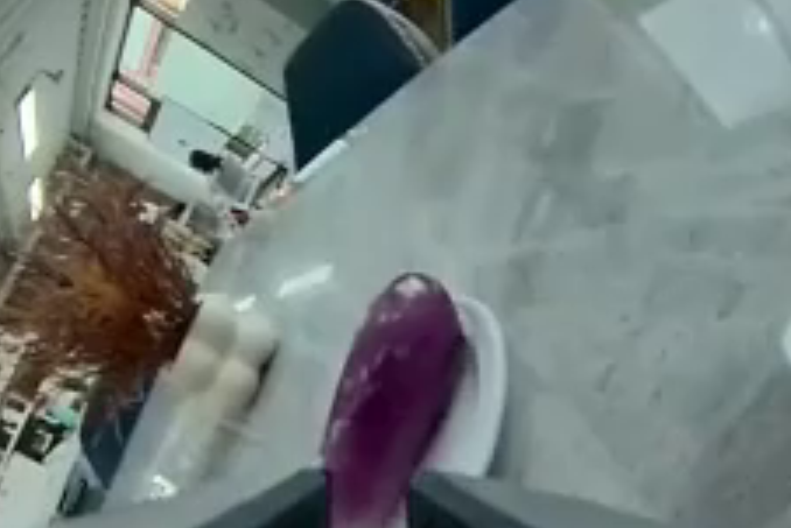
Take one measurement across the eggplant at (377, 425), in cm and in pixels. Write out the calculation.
Actual span ≈ 4.8 cm
Opposite edges: (329, 409), (429, 443)
Span in pixels = √((429 - 329)² + (443 - 409)²) = 106 px
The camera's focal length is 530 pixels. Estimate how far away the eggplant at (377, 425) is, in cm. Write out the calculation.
Distance from the camera = focal length × actual span / span in pixels = 530 × 4.8 / 106 = 24.0 cm
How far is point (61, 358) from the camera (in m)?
0.40
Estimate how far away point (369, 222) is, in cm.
46.0
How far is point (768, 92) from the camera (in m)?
0.18
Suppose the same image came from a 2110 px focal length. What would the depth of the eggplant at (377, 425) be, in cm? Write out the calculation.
Distance from the camera = focal length × actual span / span in pixels = 2110 × 4.8 / 106 = 95.5 cm
